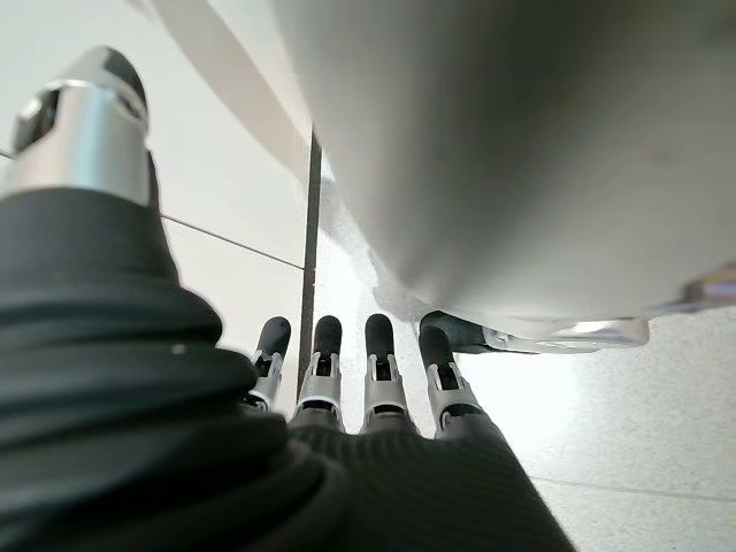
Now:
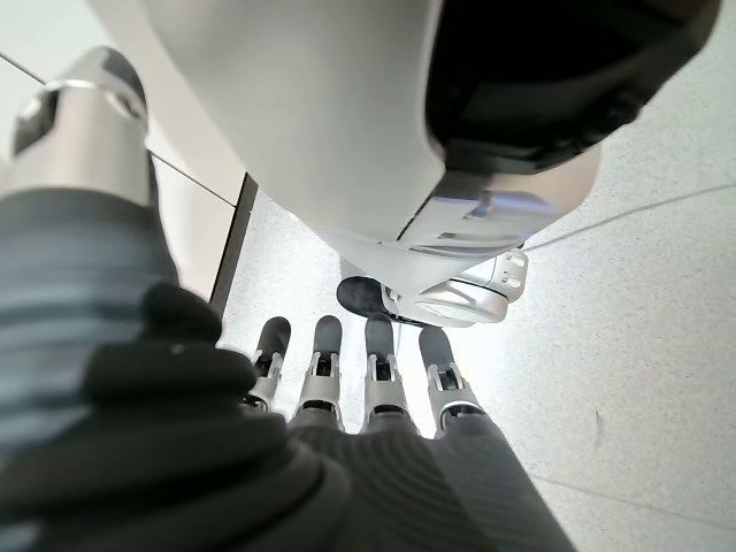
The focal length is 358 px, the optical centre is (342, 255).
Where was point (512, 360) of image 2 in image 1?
[636, 369]
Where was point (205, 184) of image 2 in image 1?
[274, 256]
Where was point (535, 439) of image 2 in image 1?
[689, 455]
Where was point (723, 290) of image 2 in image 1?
out of view
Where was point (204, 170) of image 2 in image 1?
[271, 243]
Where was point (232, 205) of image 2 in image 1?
[300, 267]
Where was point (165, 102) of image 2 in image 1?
[232, 194]
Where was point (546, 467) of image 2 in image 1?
[711, 483]
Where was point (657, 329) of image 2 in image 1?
out of view
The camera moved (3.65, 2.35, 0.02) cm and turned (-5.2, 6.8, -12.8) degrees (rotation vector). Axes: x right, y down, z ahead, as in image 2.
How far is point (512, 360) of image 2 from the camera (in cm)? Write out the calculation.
In image 1: (636, 369)
Lens distortion: too large to triangulate
Depth by eye ~ 54.8 cm
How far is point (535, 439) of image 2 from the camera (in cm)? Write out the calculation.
In image 1: (689, 455)
Lens distortion: too large to triangulate
Depth by eye ~ 52.6 cm
